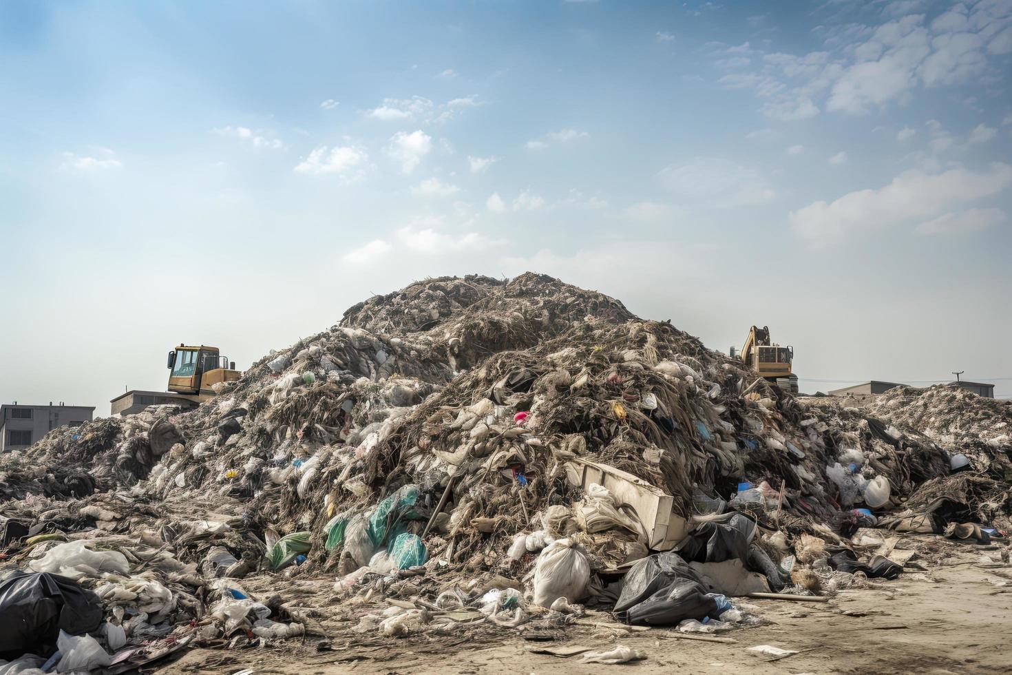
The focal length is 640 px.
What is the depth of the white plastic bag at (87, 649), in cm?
368.8
